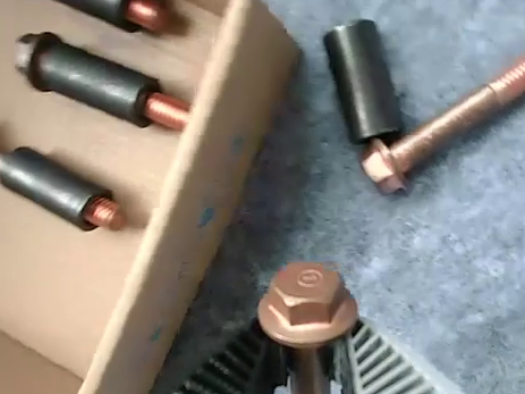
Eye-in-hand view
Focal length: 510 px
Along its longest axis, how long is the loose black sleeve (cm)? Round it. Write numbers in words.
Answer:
Four centimetres.
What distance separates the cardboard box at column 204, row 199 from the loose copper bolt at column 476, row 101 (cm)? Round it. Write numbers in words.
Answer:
Nine centimetres.
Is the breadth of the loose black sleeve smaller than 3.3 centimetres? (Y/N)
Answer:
Y.
